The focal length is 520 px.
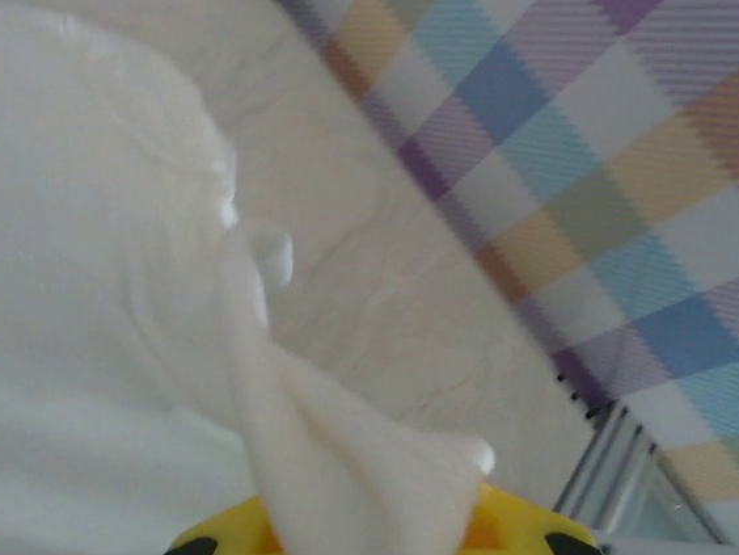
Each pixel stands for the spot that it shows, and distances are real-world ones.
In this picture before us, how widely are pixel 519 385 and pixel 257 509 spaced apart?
1.775ft

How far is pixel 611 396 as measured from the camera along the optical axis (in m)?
0.66

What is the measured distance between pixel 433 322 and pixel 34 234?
0.36 metres

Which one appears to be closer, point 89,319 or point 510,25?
point 89,319

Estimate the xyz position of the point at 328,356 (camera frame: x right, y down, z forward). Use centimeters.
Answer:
(-3.7, 7.1, 46.2)

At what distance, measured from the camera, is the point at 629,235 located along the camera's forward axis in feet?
1.84

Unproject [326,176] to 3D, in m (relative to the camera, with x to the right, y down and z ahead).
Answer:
(-0.046, -0.108, 0.556)

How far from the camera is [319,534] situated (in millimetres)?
71

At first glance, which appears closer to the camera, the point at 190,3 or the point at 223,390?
the point at 223,390

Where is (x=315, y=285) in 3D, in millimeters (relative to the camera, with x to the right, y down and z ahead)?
(-51, 8, 487)

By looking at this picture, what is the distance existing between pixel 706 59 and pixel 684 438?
436 mm

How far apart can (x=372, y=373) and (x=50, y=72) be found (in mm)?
384

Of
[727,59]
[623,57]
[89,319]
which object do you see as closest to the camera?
[89,319]

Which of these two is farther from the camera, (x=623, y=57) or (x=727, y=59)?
(x=623, y=57)

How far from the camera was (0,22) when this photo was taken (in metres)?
0.44

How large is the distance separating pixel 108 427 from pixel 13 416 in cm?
5.5

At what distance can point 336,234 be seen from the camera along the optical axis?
528 millimetres

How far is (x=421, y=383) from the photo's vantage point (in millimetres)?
502

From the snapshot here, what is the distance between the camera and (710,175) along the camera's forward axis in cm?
48.8

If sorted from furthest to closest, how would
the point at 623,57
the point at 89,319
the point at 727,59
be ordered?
the point at 623,57, the point at 727,59, the point at 89,319

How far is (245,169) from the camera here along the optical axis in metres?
0.50

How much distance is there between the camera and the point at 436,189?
697 millimetres

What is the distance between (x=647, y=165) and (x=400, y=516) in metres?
0.55
